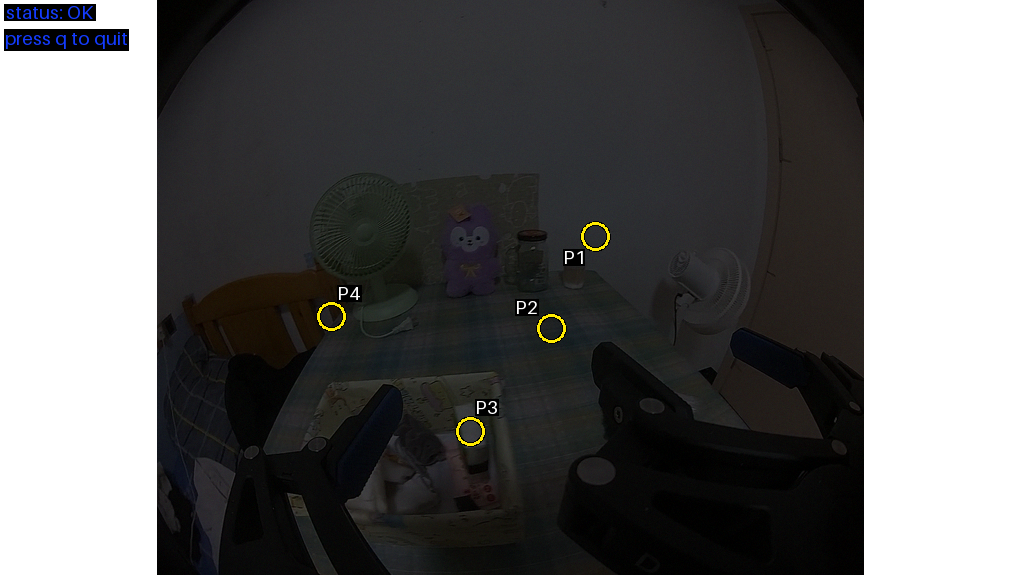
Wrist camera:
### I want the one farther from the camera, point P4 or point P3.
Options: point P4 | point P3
point P4

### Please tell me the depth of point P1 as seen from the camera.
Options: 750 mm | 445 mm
750 mm

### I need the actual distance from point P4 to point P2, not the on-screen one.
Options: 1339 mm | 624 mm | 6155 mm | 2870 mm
624 mm

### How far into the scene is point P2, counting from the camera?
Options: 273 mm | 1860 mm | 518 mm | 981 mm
518 mm

